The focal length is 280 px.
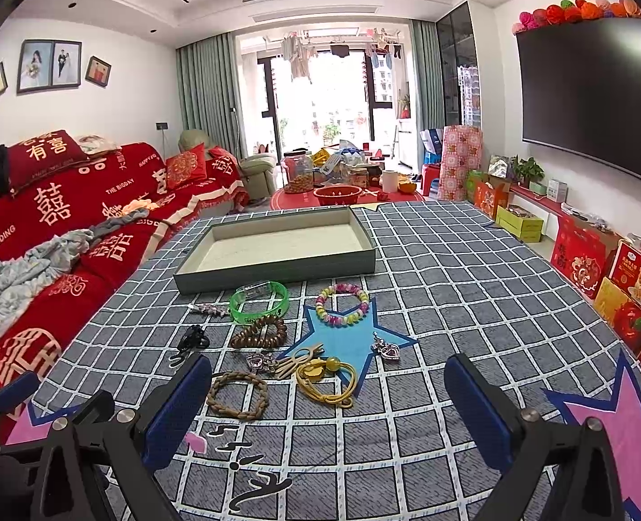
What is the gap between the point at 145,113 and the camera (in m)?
2.179

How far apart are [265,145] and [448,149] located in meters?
3.160

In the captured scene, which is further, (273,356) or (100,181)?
(100,181)

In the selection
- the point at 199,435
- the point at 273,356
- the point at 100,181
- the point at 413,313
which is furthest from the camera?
the point at 100,181

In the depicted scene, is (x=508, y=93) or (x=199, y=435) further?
(x=508, y=93)

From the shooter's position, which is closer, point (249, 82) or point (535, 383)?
point (535, 383)

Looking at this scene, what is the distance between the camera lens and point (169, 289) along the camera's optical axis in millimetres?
393

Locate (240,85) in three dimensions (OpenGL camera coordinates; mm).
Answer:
(-1036, 2266, -2930)

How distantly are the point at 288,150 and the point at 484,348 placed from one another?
192.71 inches

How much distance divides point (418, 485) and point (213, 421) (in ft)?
0.548

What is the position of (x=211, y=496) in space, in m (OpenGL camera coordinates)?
(-0.078, -0.161, -0.127)

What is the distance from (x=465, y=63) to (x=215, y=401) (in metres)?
3.411

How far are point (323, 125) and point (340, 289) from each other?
4687 mm

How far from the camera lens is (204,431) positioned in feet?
0.586

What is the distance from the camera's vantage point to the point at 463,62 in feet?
7.078

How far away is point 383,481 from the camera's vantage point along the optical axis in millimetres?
135

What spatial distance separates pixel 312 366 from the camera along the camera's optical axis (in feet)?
0.765

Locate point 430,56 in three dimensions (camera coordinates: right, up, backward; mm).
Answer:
(1354, 2617, -2588)

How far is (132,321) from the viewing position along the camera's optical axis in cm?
32.7

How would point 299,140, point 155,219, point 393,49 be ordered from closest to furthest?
point 155,219, point 393,49, point 299,140

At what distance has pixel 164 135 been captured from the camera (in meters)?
2.587

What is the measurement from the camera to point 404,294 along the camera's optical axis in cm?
32.4

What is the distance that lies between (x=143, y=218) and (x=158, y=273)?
3.340 ft
